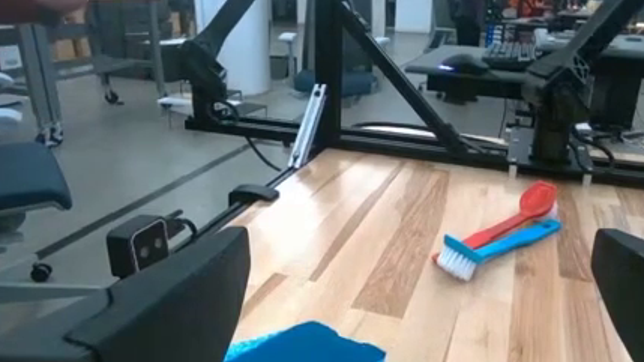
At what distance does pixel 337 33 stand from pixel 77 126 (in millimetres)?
2846

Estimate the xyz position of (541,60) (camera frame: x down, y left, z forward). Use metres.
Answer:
(-0.179, -0.326, 0.682)

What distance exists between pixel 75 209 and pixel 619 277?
2.384 m

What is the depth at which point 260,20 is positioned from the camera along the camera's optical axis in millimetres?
3503

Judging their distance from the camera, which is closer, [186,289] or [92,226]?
[186,289]

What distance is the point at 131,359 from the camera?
0.225 ft

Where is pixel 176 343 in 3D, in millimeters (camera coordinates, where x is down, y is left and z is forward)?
(25, 22, 80)

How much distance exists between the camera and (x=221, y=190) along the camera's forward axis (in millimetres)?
2349

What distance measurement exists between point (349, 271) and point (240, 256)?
37.3 cm

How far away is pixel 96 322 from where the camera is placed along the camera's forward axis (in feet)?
0.223

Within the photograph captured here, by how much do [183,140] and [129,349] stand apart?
298.7 centimetres

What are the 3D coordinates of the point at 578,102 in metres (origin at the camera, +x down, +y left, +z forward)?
(-0.114, -0.375, 0.666)

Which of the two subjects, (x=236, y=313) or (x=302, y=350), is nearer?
(x=236, y=313)

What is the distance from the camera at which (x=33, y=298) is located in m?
1.708

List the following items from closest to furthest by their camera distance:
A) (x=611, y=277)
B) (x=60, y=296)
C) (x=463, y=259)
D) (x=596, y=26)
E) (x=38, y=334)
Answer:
1. (x=38, y=334)
2. (x=611, y=277)
3. (x=463, y=259)
4. (x=596, y=26)
5. (x=60, y=296)

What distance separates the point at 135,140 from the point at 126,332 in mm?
3074

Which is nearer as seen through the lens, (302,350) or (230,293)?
(230,293)

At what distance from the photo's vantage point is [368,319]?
402 mm

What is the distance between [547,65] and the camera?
671 mm

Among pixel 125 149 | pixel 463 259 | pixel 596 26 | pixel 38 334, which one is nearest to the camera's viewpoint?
pixel 38 334

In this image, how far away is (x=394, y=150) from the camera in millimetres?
763

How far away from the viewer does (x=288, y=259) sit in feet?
1.626

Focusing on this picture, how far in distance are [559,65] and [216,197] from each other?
1831 millimetres
